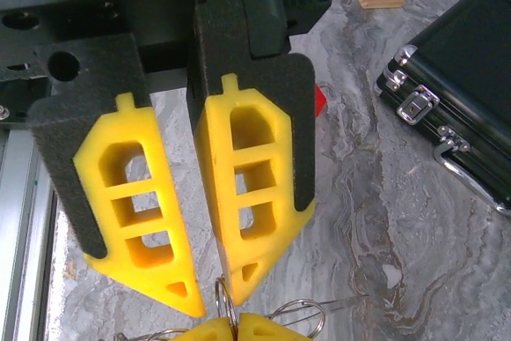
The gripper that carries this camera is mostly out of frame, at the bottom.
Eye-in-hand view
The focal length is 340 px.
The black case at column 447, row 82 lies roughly 35.1 cm from the fingertips.
